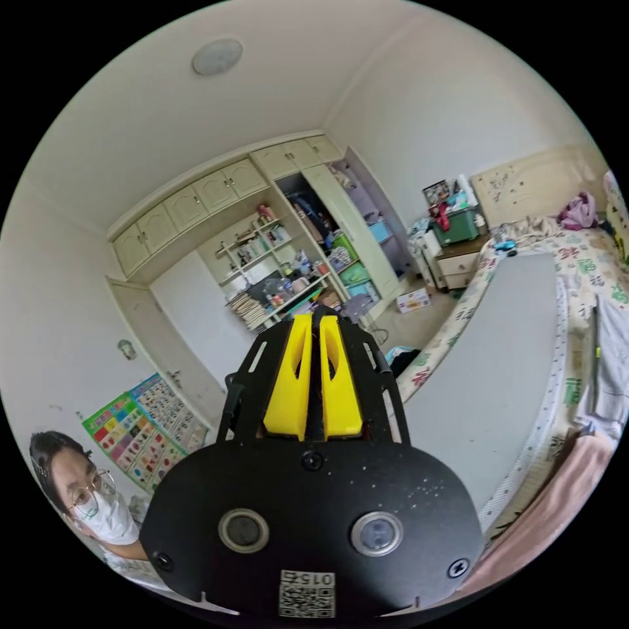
- Can you tell how far pixel column 423, row 189 is from the camera?
[1] 5 feet [2] 9 feet [3] 15 feet [4] 26 feet
- 1
- Give the depth of pixel column 228, row 194 relative to the camera.
[1] 2 feet [2] 3 feet [3] 6 feet
- 3
- Is pixel column 215, row 295 nearer the camera than pixel column 235, row 305 is?
[1] Yes [2] No
- 2
- Work out how far pixel column 406, row 223 is from the camera's viewpoint.
[1] 4 feet [2] 1 foot [3] 7 feet [4] 2 feet
- 3
- Find the depth of pixel column 413, row 277.
[1] 17 feet [2] 9 feet [3] 4 feet [4] 2 feet
- 2
